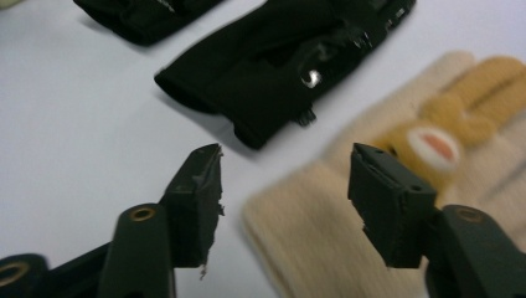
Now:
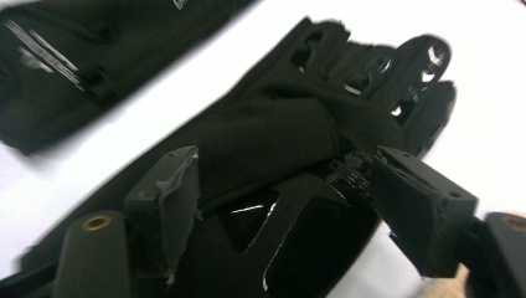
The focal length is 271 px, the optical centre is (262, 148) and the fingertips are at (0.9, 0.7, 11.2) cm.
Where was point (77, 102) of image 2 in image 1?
[169, 16]
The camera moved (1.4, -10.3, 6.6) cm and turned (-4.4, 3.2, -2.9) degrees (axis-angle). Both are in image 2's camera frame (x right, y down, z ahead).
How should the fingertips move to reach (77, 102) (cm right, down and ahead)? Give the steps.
In image 1: (169, 16)
Lens distortion: small
With the camera's turn undone = (169, 16) rotated by (4.4, -3.2, 2.9) degrees = (155, -19)
Disparity in y = -19 − 102 = -121 px
Pixels from centre = -19 − 148 = -167 px
Depth = (focal length × move down − pixels from centre × move ahead) ÷ disparity = (271 × (-10.3) − (-167) × 6.6) ÷ (-121) = (-2791.3 − (-1102.2)) ÷ (-121) = -1689.1 ÷ (-121) = 14.0 cm
Right of the camera = (x − centre x) × depth ÷ focal length = (77 − 262) × 14.0 ÷ 271 = -9.6 cm
Down from the camera = (y − centre y) × depth ÷ focal length = (102 − 148) × 14.0 ÷ 271 = -2.4 cm
From the fingertips = (right, down, depth) − fingertips = (-9.6, -2.4, 14.0) − (0.9, 0.7, 11.2) = (-10.5, -3.1, 2.8) cm
Between the fingers? no
